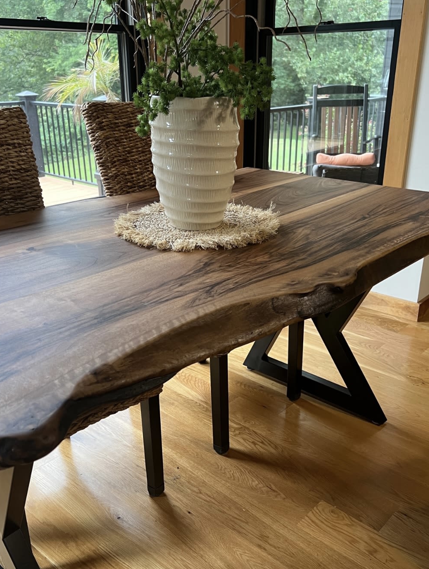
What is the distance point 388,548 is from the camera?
1374 millimetres

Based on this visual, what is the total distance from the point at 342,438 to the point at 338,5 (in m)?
1.97

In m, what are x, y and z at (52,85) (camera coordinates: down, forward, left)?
(-0.86, 2.45, 0.70)

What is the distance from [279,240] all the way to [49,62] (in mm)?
1627

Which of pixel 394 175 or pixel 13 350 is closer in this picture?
pixel 13 350

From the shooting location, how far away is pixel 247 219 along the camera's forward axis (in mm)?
1414

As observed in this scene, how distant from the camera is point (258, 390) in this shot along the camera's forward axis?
2068 millimetres

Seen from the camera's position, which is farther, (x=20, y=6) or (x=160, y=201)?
(x=20, y=6)

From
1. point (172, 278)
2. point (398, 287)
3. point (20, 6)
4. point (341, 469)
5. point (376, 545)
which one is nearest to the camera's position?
point (172, 278)

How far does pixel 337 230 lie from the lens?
135 cm

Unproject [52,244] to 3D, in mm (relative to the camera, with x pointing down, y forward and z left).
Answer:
(-91, 1284, 372)

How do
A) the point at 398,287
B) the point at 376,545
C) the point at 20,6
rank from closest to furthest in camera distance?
the point at 376,545, the point at 20,6, the point at 398,287

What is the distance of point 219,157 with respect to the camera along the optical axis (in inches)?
49.3

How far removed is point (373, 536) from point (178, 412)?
0.77 m

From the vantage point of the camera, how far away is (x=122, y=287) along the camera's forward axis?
1.02 meters

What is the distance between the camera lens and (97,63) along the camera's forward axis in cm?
261

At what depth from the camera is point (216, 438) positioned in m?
1.71

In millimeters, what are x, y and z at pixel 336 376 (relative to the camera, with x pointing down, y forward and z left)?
(356, 2174, -474)

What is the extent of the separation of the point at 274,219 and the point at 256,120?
187 centimetres

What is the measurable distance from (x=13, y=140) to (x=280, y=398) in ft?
4.05

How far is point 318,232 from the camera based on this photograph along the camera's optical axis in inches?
52.9

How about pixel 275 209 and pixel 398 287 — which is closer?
pixel 275 209

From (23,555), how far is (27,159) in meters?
1.12
